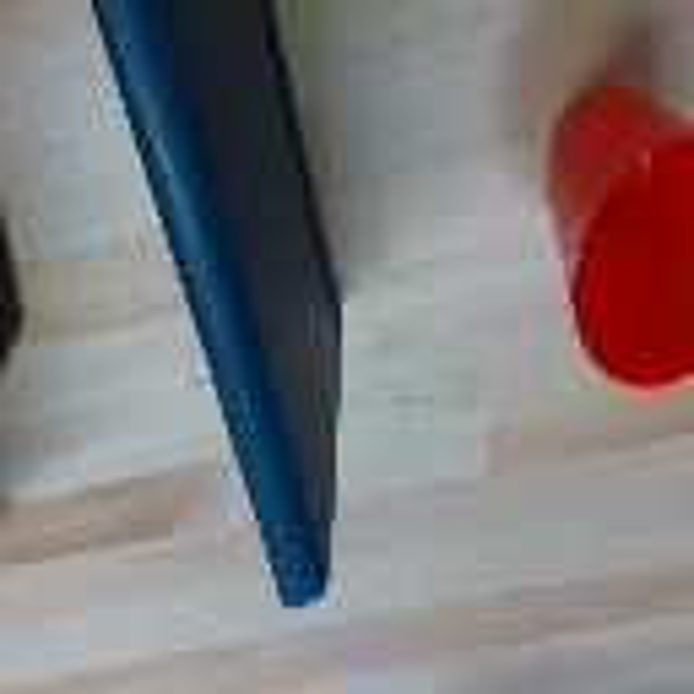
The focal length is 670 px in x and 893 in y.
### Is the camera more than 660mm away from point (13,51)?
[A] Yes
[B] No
B

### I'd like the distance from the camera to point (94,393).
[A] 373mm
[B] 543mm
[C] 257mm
A

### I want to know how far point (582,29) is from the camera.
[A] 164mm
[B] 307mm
B

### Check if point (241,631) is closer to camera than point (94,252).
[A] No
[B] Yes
A

